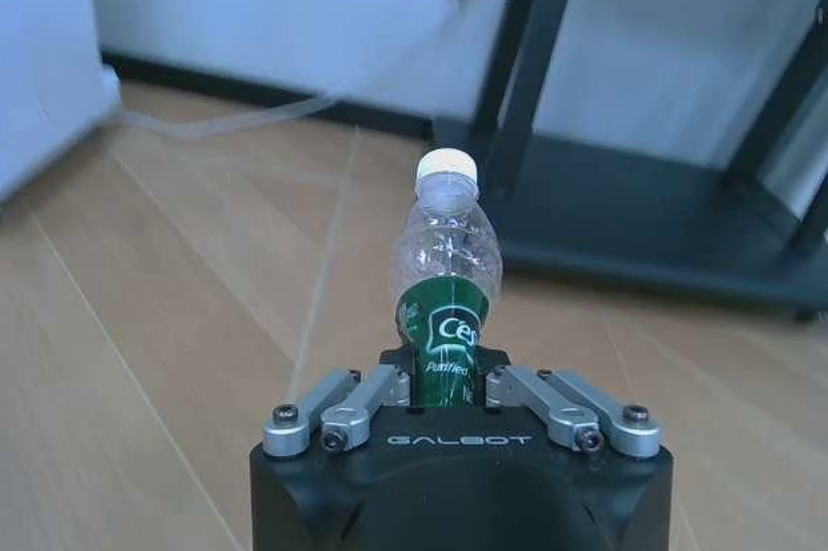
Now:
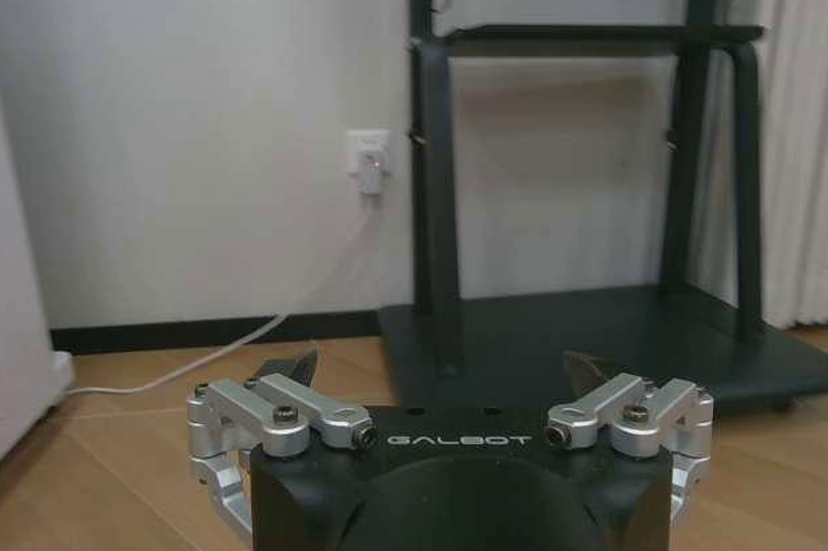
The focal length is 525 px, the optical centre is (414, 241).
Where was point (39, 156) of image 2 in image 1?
out of view
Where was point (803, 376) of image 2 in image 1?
out of view
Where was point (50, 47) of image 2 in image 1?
out of view
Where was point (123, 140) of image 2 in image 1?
out of view
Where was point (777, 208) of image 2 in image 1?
out of view
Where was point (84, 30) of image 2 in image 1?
out of view
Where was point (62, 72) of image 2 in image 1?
out of view
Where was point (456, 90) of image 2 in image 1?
out of view
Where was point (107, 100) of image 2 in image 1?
out of view
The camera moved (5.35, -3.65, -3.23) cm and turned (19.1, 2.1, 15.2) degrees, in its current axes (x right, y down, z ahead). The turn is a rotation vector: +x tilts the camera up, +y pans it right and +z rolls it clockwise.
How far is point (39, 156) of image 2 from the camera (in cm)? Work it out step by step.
Match in image 1: out of view, so can't triangulate
Depth ≈ 96.6 cm
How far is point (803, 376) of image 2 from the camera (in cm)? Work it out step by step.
Match in image 1: out of view, so can't triangulate
Depth ≈ 78.4 cm
